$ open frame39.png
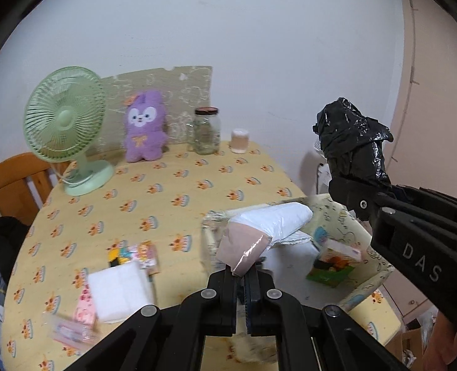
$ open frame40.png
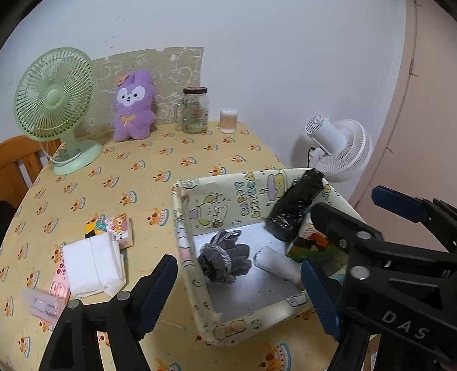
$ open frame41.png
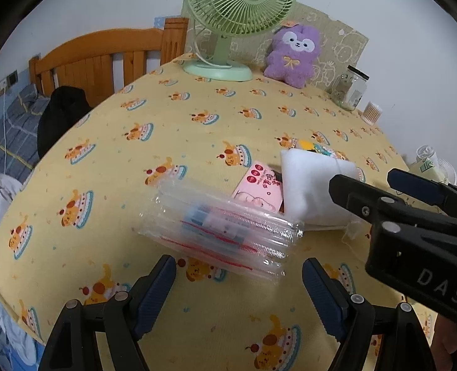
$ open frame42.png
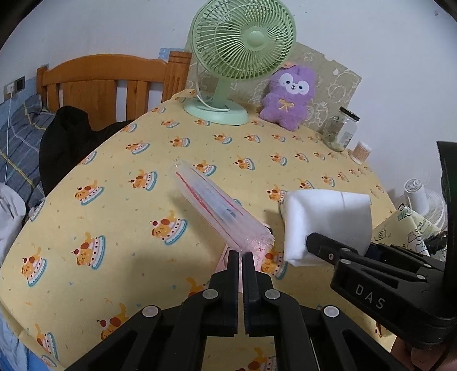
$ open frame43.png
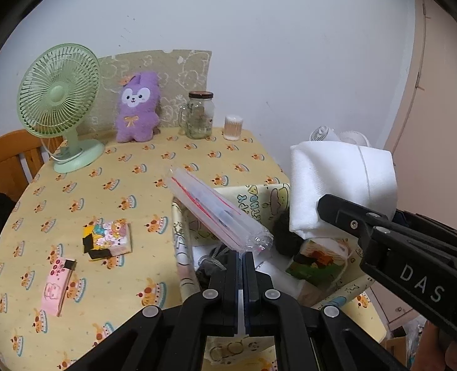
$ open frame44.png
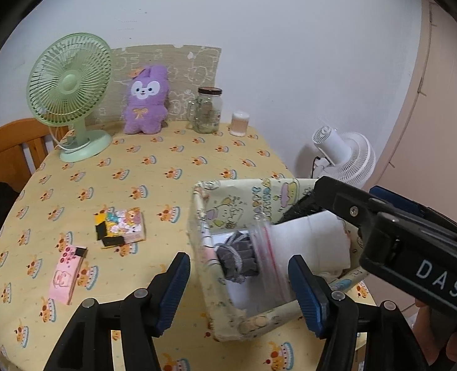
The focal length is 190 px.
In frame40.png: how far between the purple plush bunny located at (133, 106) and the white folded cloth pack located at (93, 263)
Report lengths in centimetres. 45.4 cm
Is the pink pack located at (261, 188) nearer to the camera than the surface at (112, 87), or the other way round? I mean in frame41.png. the pink pack located at (261, 188)
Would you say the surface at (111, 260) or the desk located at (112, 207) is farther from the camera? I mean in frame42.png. the desk located at (112, 207)
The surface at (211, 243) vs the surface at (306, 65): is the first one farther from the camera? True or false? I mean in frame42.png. false
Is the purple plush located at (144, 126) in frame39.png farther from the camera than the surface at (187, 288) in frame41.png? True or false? true
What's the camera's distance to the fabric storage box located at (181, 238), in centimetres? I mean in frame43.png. 14.7 cm
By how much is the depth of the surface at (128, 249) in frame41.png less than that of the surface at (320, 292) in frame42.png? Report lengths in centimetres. 5.2 cm
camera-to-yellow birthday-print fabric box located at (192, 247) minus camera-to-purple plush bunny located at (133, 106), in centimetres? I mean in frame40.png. -32.5 cm
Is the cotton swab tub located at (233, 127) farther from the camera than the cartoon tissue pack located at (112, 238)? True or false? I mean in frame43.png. true
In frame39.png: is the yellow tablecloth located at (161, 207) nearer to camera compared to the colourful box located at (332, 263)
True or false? false
